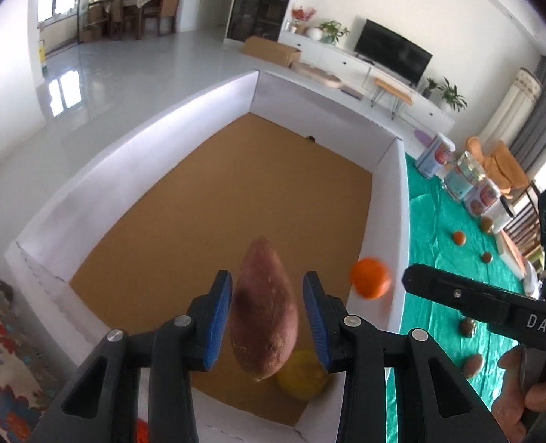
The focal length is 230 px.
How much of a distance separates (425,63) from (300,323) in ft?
9.870

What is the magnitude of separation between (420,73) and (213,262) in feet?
9.837

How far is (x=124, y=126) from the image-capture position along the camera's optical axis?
1.184m

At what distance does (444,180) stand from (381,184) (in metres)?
0.356

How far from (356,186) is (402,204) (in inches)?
5.96

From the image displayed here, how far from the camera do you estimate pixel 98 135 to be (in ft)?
3.567

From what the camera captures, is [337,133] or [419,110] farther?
[419,110]

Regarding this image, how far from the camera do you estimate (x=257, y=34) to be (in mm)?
2281

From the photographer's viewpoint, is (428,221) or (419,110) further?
(419,110)

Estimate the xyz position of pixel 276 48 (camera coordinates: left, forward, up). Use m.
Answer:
(-0.055, 2.068, 1.950)

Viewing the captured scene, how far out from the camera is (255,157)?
359 mm

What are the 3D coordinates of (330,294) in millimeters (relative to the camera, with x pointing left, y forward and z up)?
(-68, 258, -86)

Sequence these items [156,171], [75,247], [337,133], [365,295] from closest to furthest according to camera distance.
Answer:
[365,295]
[75,247]
[156,171]
[337,133]

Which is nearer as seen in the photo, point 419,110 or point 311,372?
point 311,372

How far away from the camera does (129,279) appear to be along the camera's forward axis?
20.6 centimetres

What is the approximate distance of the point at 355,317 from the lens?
0.079m

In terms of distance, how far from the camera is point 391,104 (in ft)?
7.184

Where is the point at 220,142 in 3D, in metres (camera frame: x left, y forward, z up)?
(0.086, 0.359, 0.131)

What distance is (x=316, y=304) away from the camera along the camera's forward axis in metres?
0.088

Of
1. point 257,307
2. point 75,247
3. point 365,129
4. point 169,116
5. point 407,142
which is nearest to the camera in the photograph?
point 257,307

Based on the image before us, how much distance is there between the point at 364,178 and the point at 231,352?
36.3 cm

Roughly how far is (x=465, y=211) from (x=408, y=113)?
2329 millimetres

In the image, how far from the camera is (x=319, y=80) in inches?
83.64
